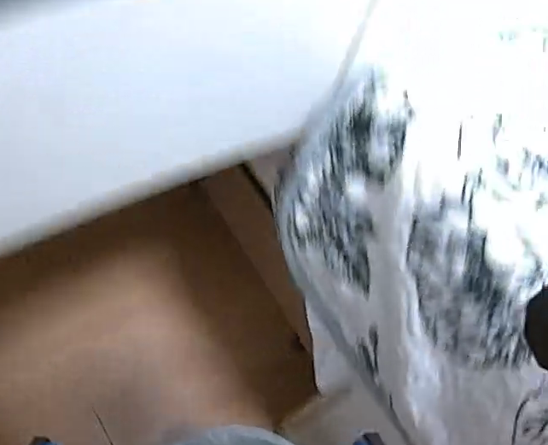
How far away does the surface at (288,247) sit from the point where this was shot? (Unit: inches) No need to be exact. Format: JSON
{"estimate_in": 19}
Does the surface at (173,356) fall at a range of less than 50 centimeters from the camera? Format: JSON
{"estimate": false}
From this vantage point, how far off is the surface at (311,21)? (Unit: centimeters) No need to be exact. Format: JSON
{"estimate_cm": 30}
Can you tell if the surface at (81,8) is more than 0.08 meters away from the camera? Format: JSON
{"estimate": true}
